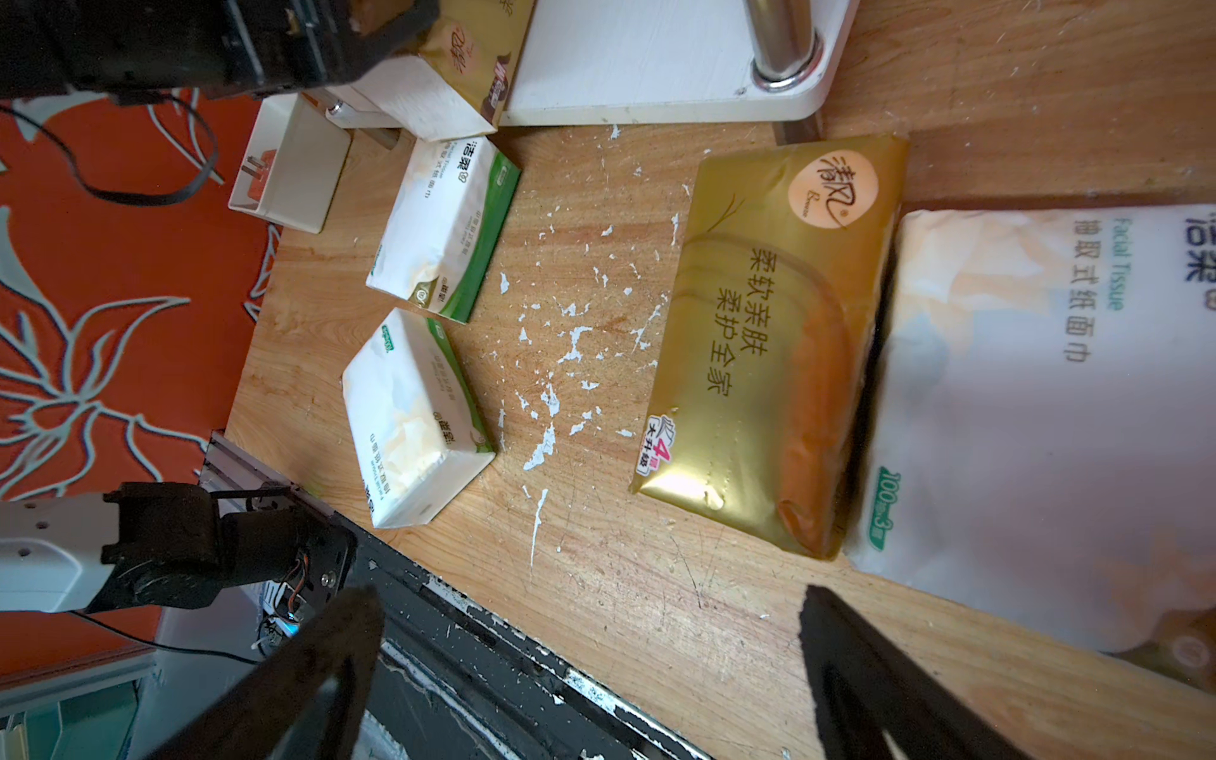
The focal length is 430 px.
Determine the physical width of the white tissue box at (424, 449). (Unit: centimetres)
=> 9.8 centimetres.
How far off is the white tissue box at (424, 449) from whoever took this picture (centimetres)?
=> 29.3 centimetres.
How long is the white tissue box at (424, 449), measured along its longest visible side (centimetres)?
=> 15.3 centimetres.
